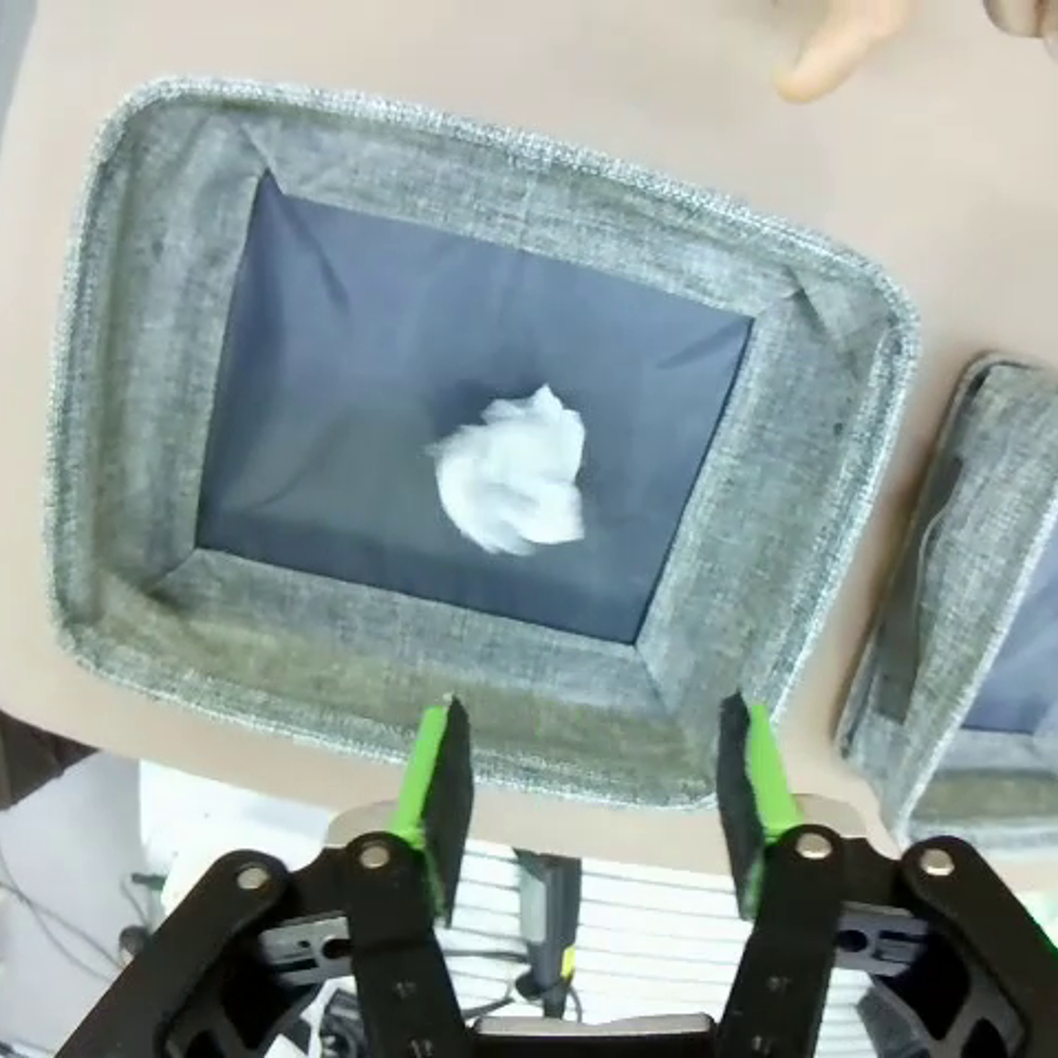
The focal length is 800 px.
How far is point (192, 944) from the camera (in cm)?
9.0
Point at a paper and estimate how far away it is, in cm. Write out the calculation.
Pixel: (514, 468)
Opposite edges: (495, 402), (536, 549)
Span in the image = √((536 − 495)² + (549 − 402)²) = 153 px
Real span ≈ 6.1 cm
Distance from the camera = focal length × real span ÷ span in the image = 800 × 6.1 ÷ 153 = 31.9 cm
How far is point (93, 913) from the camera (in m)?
1.492
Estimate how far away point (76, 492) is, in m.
0.266
